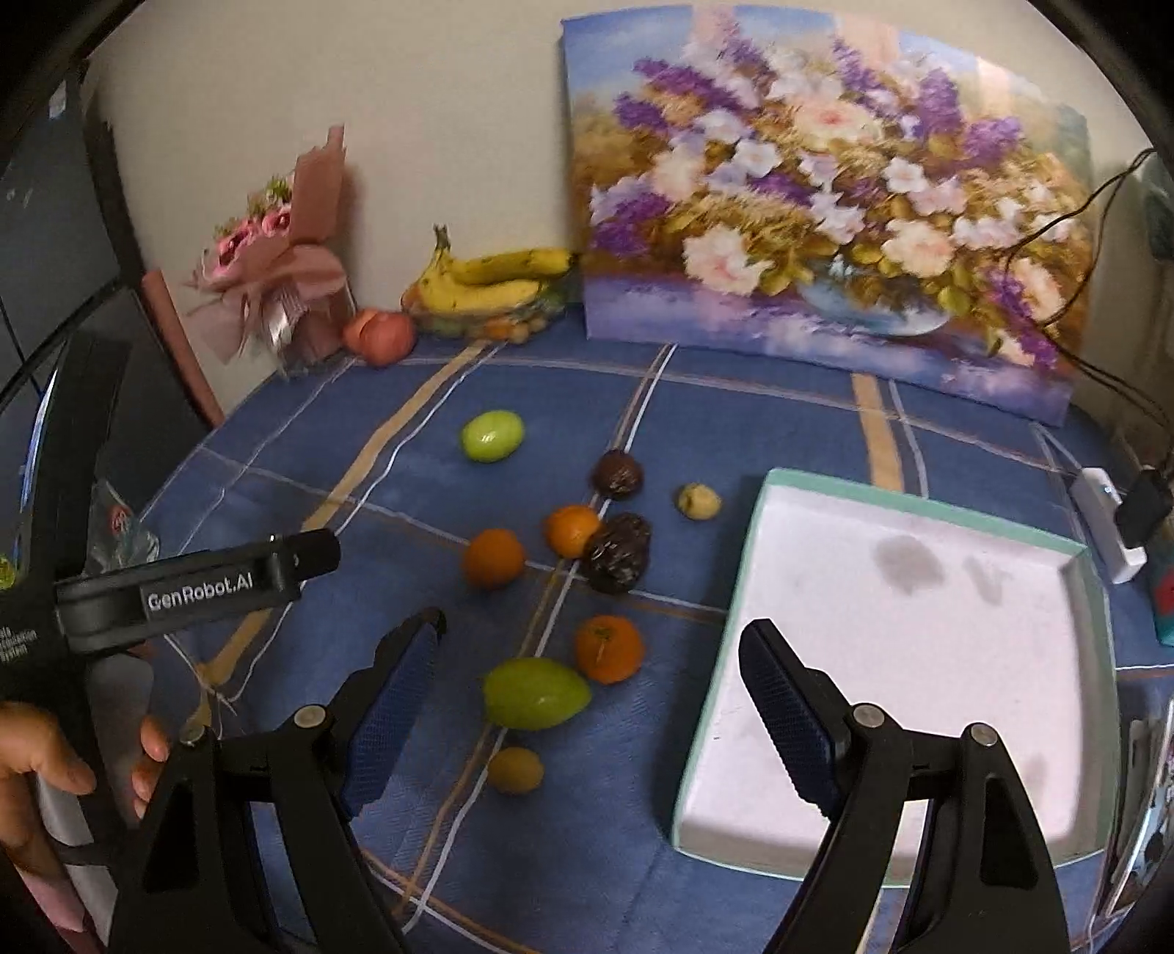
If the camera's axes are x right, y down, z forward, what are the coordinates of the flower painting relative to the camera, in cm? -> (19.0, -29.7, 30.8)
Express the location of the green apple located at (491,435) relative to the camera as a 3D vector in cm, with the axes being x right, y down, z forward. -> (-7.3, -5.3, 34.3)
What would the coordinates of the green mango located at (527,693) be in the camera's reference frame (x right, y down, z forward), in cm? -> (-2.7, 9.0, 19.8)
